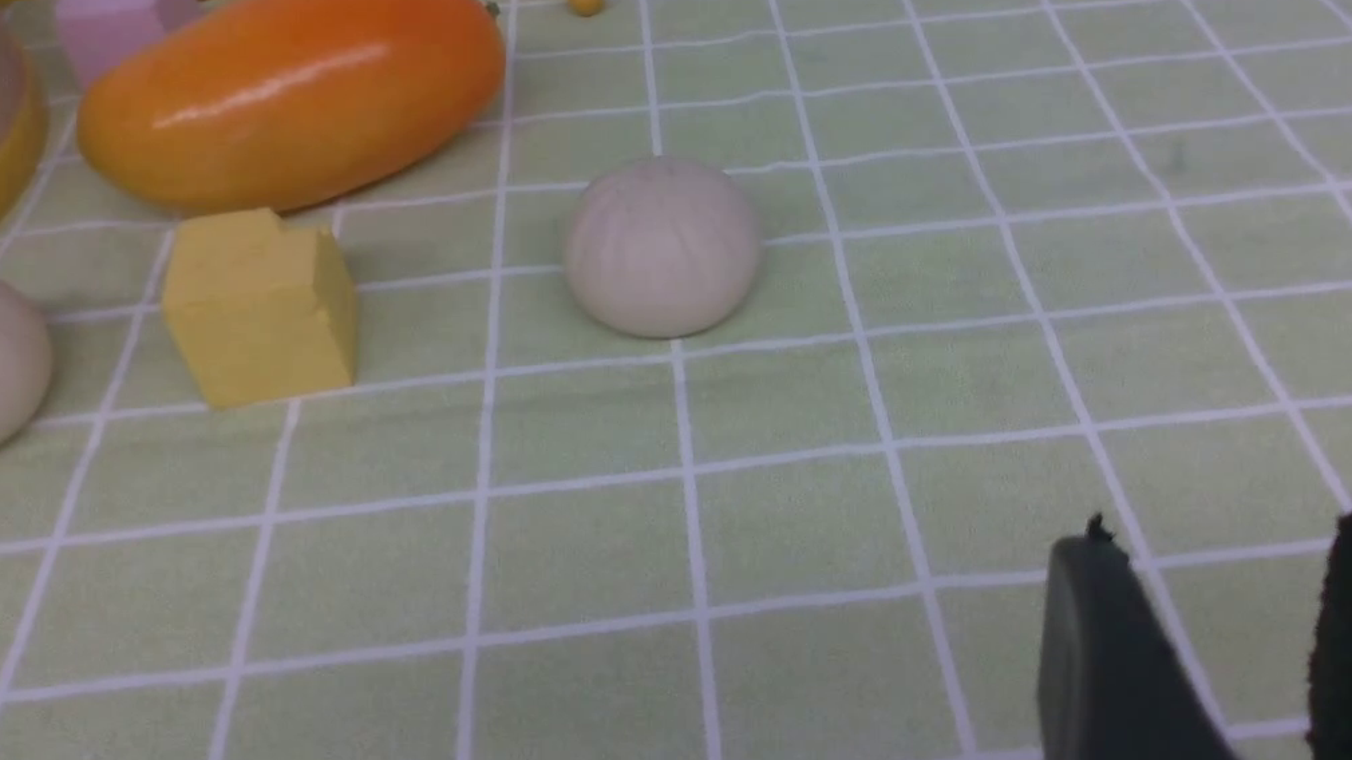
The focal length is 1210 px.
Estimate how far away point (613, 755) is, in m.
0.238
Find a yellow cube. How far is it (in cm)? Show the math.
Location: (259, 296)
Opposite edges: (166, 321), (354, 287)
Size in pixels = sqrt((354 - 166)^2 + (321 - 287)^2) = 191 px
Physical size: about 4.6 cm
Depth = focal length * physical size / size in pixels = 1210 * 4.6 / 191 = 29.1 cm
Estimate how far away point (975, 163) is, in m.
0.373
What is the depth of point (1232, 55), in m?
0.410
